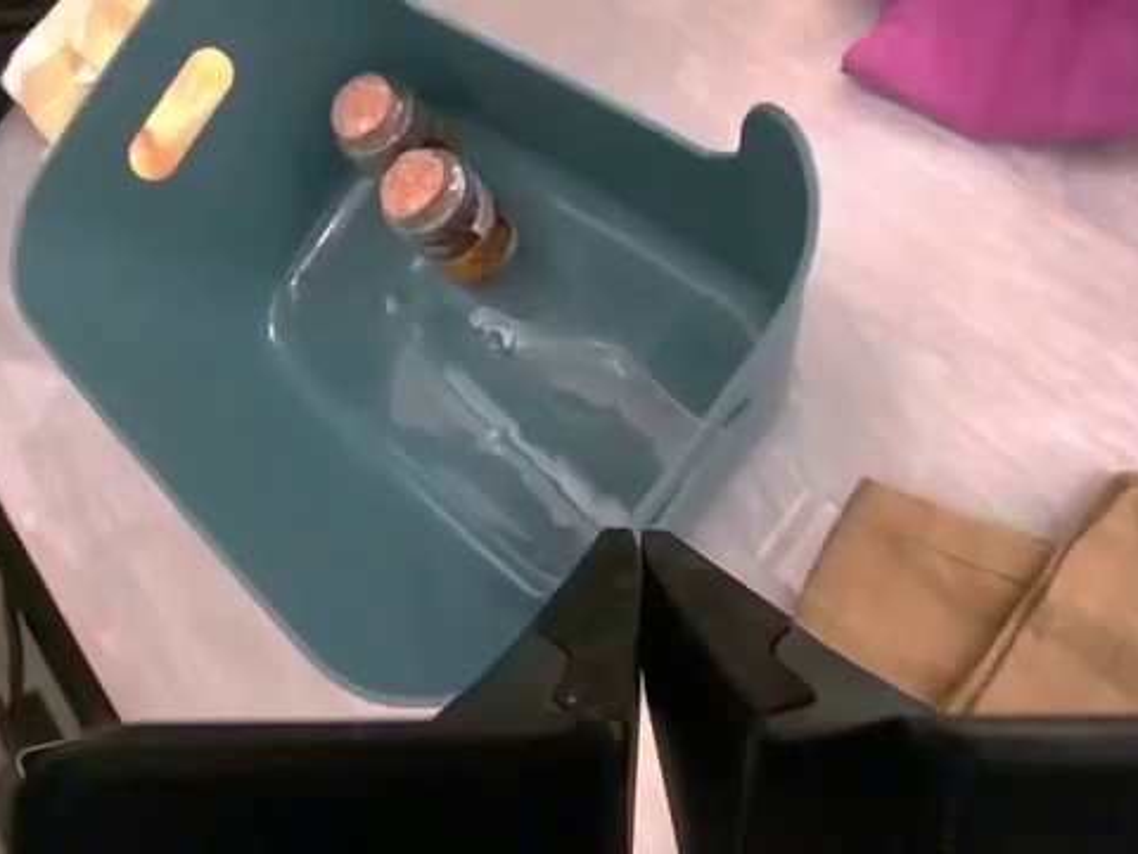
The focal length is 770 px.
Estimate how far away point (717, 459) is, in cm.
26.7
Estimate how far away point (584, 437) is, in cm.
31.0
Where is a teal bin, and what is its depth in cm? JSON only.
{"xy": [397, 425], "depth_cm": 34.2}
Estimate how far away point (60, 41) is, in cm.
50.3
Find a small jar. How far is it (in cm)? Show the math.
Location: (444, 214)
Endpoints: (395, 161), (500, 267)
Size in the image = sqrt((500 - 395)^2 + (267 - 161)^2) = 149 px
Actual size ≈ 6.0 cm
Depth = focal length * actual size / size in the image = 770 * 6.0 / 149 = 31.0 cm
